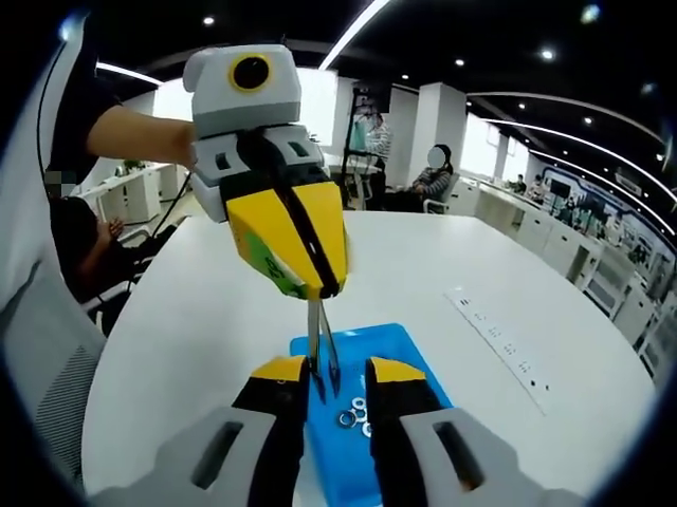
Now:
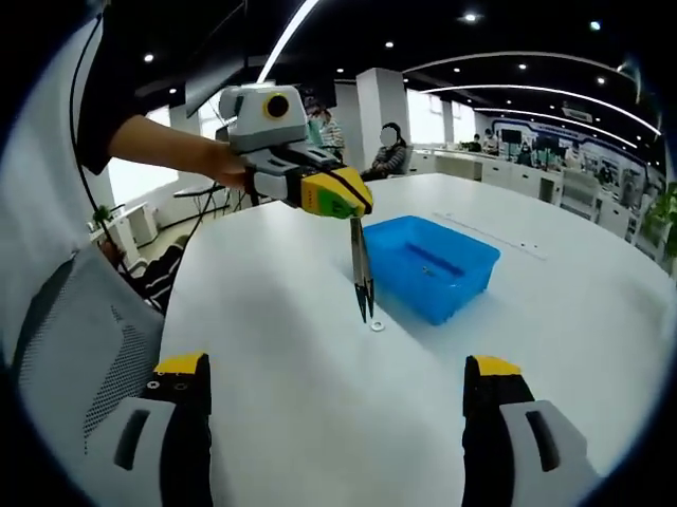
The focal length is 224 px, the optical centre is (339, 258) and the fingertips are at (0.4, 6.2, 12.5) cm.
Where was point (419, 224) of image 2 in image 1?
[401, 340]
